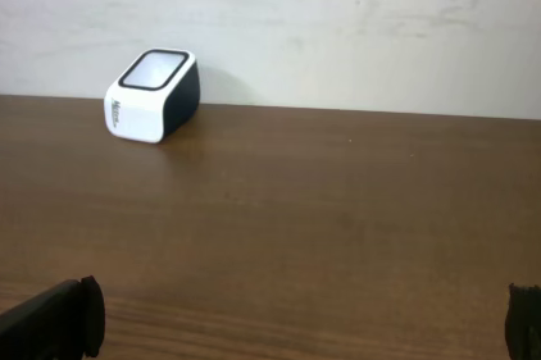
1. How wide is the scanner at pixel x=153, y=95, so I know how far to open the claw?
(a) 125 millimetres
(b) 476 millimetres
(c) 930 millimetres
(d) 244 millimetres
(a)
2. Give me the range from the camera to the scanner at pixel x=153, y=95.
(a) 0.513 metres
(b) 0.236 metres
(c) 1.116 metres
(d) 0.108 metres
(a)
